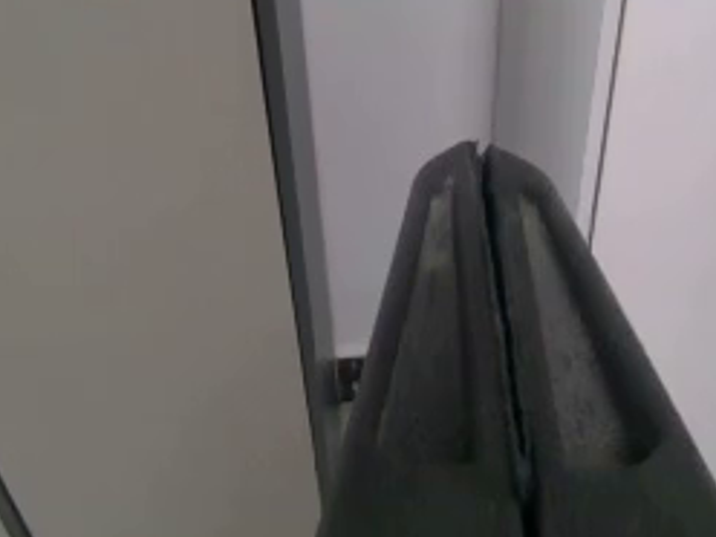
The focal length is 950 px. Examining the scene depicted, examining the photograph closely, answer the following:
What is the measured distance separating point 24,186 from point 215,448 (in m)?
0.26

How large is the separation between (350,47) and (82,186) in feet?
0.96

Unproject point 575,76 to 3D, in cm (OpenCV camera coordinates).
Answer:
(12.1, -10.7, 51.5)

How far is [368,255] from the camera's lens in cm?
91.1

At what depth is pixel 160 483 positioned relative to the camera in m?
0.71

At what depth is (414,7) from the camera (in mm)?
713

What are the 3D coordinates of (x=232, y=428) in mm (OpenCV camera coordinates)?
(-87, 111, 674)

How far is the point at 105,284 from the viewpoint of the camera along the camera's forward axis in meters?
0.57

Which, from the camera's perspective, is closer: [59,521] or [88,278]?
[88,278]

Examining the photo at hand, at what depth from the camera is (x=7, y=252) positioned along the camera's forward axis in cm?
54.7

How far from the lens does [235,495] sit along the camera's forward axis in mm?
732

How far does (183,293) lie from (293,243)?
0.08 m

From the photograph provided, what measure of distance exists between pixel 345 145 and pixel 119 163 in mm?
332

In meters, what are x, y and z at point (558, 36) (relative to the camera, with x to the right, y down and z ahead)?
(0.117, -0.136, 0.541)

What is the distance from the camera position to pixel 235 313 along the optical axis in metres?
0.59

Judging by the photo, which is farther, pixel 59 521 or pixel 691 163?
pixel 59 521

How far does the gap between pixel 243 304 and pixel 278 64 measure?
174 mm

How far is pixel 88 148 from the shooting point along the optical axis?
1.638 feet

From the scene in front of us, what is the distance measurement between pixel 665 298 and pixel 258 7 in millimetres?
322

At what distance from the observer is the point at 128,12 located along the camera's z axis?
1.459 ft
